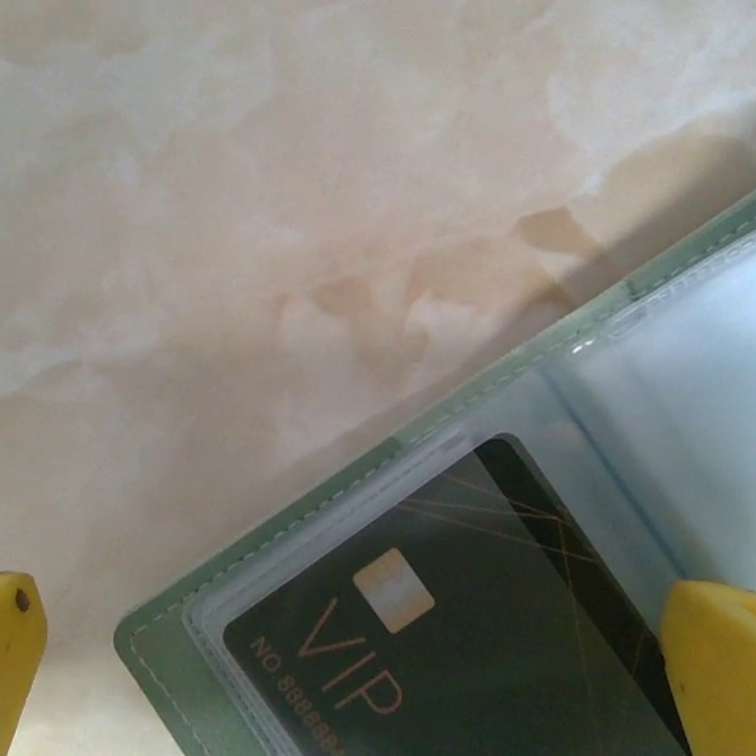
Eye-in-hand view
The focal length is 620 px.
Give the depth of the black VIP credit card at (465,629) relative to the camera. Roughly is fine.

95 mm

In this wrist-cam shot, is the black VIP credit card at (465,629) right of the fingers? Write 1 for yes and 0 for no.

1

